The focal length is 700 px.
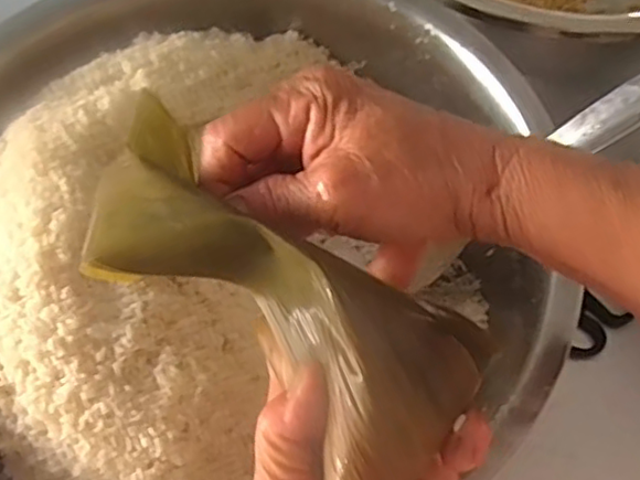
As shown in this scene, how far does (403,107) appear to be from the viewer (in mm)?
262

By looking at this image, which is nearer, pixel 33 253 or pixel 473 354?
pixel 473 354

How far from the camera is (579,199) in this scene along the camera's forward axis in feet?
0.814

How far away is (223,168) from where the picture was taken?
270 millimetres

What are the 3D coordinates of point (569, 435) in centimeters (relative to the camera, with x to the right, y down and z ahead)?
(15.2, 11.9, 42.1)

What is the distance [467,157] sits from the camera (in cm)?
25.5

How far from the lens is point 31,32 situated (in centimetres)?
45.8

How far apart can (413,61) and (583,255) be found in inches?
9.47

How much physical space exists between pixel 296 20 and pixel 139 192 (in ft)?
0.890

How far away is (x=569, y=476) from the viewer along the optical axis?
0.413 meters

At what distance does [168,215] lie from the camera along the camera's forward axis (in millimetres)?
247

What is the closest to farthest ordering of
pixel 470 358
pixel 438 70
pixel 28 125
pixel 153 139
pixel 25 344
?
pixel 470 358 → pixel 153 139 → pixel 25 344 → pixel 28 125 → pixel 438 70

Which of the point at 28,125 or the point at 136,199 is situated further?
the point at 28,125

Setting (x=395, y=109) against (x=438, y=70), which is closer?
(x=395, y=109)

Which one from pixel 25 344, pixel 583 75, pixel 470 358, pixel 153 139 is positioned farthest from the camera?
pixel 583 75

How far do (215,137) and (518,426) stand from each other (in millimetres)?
191

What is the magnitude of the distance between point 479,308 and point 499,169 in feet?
0.617

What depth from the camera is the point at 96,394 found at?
1.056 feet

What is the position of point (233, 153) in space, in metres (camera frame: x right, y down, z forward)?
(-0.033, -0.032, 0.269)

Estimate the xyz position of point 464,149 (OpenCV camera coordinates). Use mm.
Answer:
(52, -32, 257)

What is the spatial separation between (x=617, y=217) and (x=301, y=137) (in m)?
0.116

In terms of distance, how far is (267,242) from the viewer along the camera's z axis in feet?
0.796

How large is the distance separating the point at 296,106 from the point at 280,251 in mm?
57
